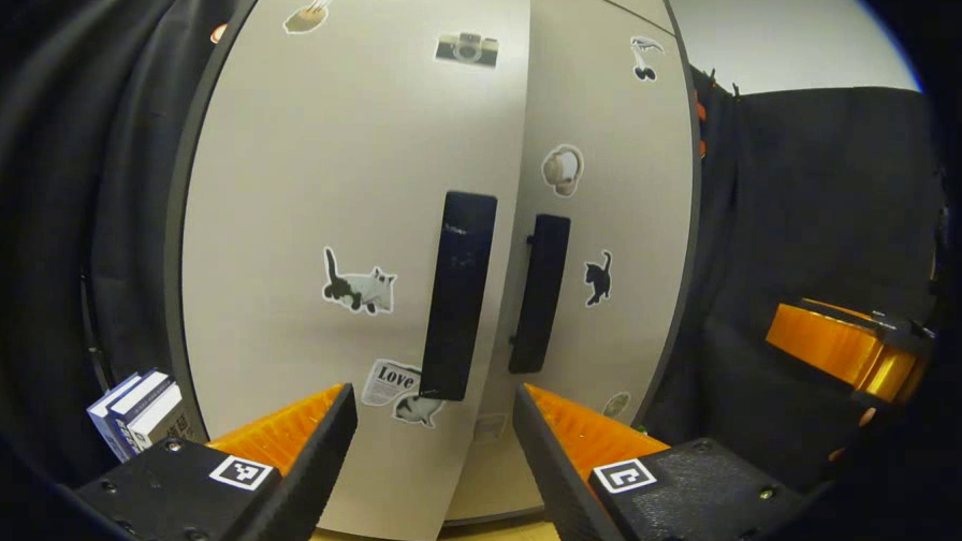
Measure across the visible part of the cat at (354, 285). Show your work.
Actual size ≈ 4.4 cm
Opposite edges: (325, 274), (394, 302)
Size in the image = √((394 - 325)² + (302 - 274)²) = 74 px
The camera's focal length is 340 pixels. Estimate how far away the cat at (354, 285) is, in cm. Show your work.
Depth = focal length · actual size / size in the image = 340 · 4.4 / 74 = 20.2 cm
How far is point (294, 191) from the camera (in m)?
0.18
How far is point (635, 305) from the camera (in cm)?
27.3
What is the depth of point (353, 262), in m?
0.19
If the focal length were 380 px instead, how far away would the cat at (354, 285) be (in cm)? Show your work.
Depth = focal length · actual size / size in the image = 380 · 4.4 / 74 = 22.6 cm
